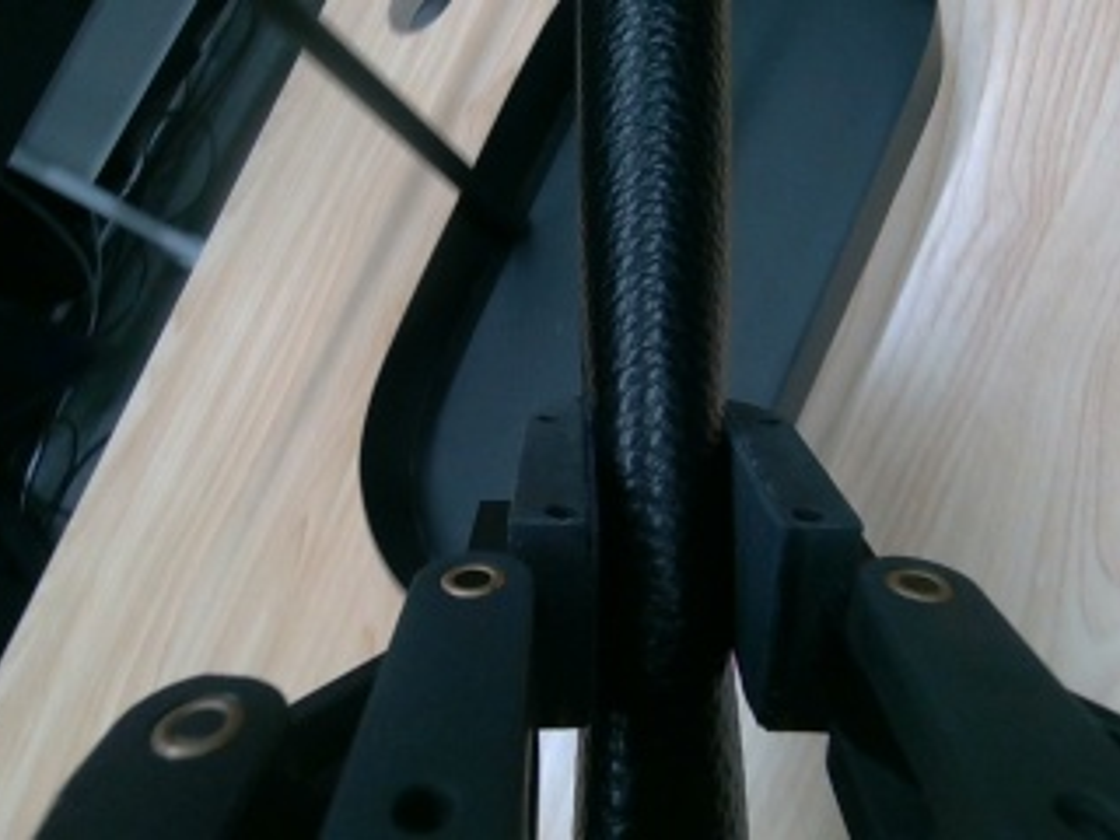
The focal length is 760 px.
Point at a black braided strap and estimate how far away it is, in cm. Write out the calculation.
Location: (649, 316)
Opposite edges: (591, 420), (720, 419)
Apparent size = √((720 - 591)² + (420 - 419)²) = 129 px
Real size ≈ 1.6 cm
Depth = focal length × real size / apparent size = 760 × 1.6 / 129 = 9.4 cm
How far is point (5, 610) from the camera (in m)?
1.229
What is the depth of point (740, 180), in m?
0.281
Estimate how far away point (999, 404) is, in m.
0.221
